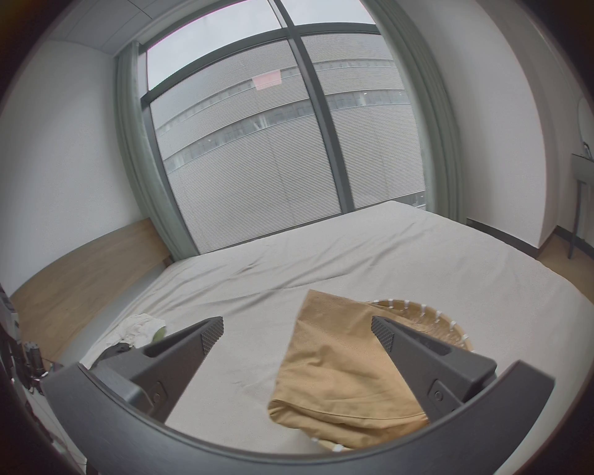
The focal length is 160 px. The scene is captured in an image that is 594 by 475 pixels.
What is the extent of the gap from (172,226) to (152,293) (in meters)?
0.604

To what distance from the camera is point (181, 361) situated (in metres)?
0.047

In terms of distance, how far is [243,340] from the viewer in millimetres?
366

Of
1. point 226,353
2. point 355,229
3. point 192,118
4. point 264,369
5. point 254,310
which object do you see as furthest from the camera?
point 192,118

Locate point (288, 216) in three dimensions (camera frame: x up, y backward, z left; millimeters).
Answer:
(176, -1284, 60)

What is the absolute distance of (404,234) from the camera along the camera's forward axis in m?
0.602

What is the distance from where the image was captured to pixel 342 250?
2.156 ft

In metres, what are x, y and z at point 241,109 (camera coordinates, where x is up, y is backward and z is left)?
(0.999, -0.995, 0.424)

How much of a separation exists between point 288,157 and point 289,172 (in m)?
0.115

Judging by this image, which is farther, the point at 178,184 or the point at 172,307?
the point at 178,184

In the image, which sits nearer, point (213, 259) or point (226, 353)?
point (226, 353)

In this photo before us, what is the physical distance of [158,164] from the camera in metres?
1.049

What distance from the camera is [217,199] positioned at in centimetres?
123.4

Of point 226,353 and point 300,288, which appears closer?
point 226,353

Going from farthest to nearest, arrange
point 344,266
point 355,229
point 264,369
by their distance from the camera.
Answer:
point 355,229
point 344,266
point 264,369

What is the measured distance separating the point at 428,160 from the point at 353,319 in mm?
1371

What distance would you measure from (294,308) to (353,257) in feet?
0.963

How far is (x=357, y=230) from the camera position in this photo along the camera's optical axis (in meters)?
0.789

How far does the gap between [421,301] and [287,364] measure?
1.083 feet

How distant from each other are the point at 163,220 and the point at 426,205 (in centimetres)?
222.0

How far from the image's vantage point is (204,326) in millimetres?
73

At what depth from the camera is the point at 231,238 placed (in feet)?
4.377

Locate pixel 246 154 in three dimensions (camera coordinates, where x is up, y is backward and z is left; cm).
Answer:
(64.5, -112.6, 38.8)
